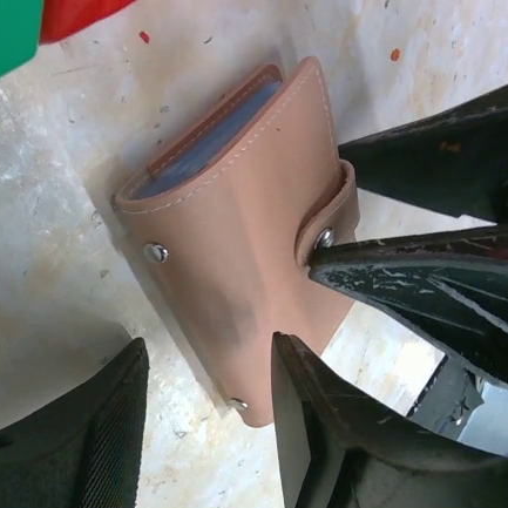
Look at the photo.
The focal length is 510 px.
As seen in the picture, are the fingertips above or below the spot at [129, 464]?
Above.
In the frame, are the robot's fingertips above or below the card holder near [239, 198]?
Below.
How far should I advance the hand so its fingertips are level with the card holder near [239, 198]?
Approx. 0.8 in.
